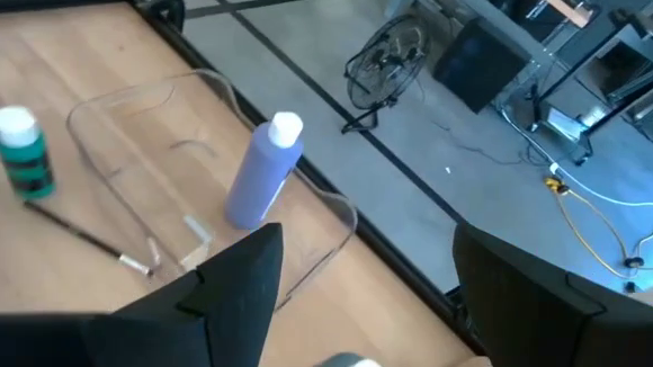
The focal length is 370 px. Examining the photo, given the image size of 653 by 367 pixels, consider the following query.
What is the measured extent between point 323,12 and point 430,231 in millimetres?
1766

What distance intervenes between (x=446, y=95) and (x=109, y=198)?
2657 millimetres

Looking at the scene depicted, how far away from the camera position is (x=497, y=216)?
6.895 ft

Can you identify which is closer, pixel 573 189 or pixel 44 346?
pixel 44 346

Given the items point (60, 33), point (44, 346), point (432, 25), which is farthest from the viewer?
point (432, 25)

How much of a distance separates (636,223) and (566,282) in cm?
363.1

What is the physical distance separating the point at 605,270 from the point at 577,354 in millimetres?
2820

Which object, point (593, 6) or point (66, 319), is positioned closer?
point (66, 319)

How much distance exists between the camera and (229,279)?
71 mm

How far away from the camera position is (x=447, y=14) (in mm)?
2892

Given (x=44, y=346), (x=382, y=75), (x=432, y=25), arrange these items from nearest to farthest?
1. (x=44, y=346)
2. (x=382, y=75)
3. (x=432, y=25)

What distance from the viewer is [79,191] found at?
0.39 meters

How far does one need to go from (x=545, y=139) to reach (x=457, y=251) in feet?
11.04

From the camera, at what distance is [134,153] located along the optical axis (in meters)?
0.44

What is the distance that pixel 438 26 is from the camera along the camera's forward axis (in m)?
3.00

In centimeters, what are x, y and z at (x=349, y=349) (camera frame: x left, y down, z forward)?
(-2.6, 18.7, 41.3)

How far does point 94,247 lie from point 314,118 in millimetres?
1613

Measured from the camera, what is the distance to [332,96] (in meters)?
2.10

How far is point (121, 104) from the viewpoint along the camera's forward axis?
475 mm

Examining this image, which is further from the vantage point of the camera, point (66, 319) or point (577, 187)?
point (577, 187)

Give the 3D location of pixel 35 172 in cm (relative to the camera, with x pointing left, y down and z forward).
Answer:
(26.7, -1.0, 34.3)

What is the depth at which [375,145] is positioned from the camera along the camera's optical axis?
2.01 meters

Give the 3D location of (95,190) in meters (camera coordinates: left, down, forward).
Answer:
(0.249, 0.008, 0.400)
